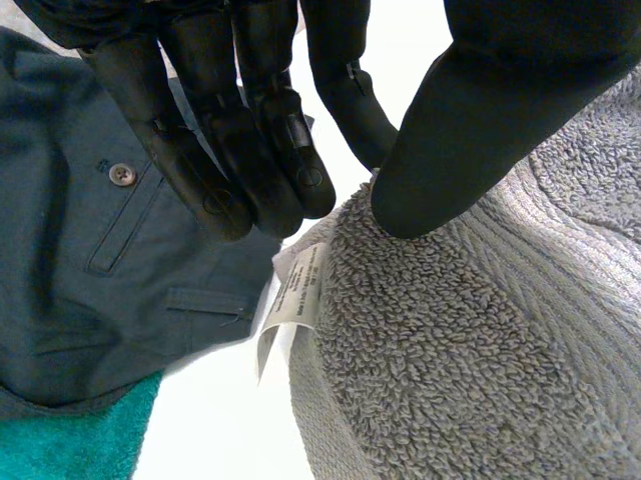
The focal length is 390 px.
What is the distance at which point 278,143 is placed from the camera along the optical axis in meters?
0.126

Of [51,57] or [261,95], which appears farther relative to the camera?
[51,57]

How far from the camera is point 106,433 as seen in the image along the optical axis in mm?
232

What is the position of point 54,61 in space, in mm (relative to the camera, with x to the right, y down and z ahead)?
(-161, -110, 235)

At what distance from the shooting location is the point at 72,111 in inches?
9.66

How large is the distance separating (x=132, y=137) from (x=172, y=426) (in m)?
0.183

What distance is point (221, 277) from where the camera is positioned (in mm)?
245

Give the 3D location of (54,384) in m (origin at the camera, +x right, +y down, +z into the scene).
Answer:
(-0.155, 0.082, 0.227)

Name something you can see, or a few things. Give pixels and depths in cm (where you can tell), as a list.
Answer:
- towel (451, 350)
- white label (295, 301)
- pocket (124, 226): 24.6 cm

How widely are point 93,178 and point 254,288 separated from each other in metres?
0.124

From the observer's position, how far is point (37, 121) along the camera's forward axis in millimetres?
230

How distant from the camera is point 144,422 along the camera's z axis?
0.754ft

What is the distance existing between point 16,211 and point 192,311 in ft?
0.378

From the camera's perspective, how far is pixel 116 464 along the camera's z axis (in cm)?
22.0

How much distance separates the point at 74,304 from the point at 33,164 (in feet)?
0.280

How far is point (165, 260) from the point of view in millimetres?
249
